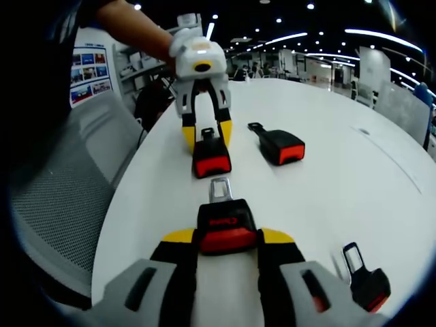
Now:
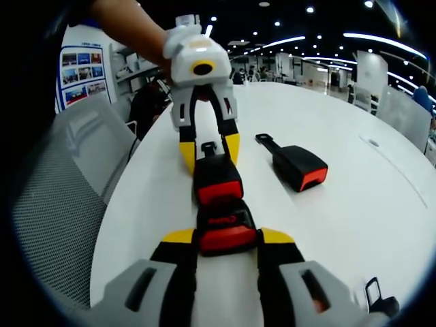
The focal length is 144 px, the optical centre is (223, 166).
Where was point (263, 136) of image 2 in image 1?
[254, 124]
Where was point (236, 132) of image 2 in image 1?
[229, 119]
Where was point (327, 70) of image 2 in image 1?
[330, 66]
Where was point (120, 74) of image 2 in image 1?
[124, 73]
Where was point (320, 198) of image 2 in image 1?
[299, 171]
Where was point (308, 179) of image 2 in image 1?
[286, 154]
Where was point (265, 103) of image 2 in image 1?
[262, 98]
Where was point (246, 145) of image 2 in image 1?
[239, 131]
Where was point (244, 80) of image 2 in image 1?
[245, 77]
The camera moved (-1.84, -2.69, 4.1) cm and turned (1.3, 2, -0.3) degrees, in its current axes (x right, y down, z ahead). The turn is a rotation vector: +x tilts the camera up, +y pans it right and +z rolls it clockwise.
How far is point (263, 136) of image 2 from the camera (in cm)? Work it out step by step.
Match in image 1: (254, 124)
Lens distortion: small
With the camera's turn undone = (254, 124) rotated by (-1.3, -2, 0.3) degrees = (249, 128)
Parallax in x = 249 - 263 = -14 px
Pixels from centre = 249 - 223 = 26 px
Depth = (focal length · move right - pixels from centre · move ahead) / parallax = (144 · (-1.84) - 26 · 4.1) / (-14) = (-264.96 - 106.6) / (-14) = -371.56 / (-14) = 26.5 cm
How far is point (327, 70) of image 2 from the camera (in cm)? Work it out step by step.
Match in image 1: (330, 66)
Lens distortion: too large to triangulate
Depth by eye ≈ 369.7 cm
